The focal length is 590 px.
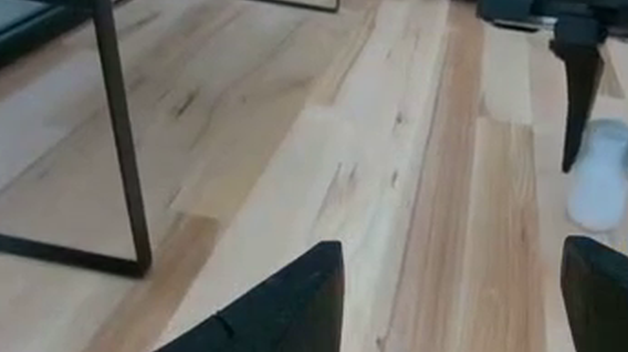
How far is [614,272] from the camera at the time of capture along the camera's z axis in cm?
8.3

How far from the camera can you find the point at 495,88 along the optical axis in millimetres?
500

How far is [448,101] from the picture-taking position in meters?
0.476

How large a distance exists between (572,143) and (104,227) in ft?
0.876

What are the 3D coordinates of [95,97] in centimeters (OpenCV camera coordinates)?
(-15.6, -5.8, 45.4)

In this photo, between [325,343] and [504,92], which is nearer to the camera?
[325,343]

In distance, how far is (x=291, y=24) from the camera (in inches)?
23.26

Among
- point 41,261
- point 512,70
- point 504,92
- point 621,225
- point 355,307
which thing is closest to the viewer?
point 355,307

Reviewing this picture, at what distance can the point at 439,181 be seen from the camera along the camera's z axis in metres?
0.383

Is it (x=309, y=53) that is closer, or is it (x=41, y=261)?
(x=41, y=261)

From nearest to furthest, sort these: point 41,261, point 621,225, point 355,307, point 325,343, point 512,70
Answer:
point 325,343
point 355,307
point 41,261
point 621,225
point 512,70

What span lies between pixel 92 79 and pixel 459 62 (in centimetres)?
31.1

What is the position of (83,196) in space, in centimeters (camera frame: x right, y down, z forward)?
(-13.0, 1.1, 36.0)

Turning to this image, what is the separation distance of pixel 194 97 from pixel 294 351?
40.4 cm

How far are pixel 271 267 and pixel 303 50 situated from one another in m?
0.278

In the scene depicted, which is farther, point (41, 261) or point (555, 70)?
point (555, 70)

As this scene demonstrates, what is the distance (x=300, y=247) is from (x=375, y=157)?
0.336ft

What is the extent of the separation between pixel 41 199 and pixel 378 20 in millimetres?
383

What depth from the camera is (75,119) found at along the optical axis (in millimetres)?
427

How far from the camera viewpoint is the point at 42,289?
11.87 inches

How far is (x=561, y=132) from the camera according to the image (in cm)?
44.2

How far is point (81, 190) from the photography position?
364 mm

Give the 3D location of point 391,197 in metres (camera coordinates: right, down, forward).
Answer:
(0.049, 0.013, 0.367)
